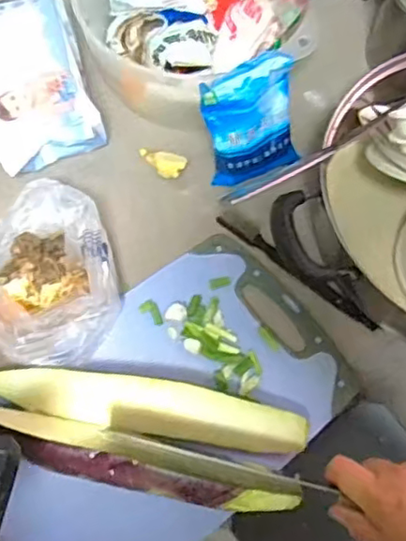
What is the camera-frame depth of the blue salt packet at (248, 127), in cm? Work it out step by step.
Opposite edges: (248, 61), (248, 181)
True span parallel to the image plane ~ 11.8 cm
Span in pixels = 181 - 61 = 120 px
Focal length ~ 620 px
Distance = focal length * true span / span in pixels = 620 * 11.8 / 120 = 61.0 cm
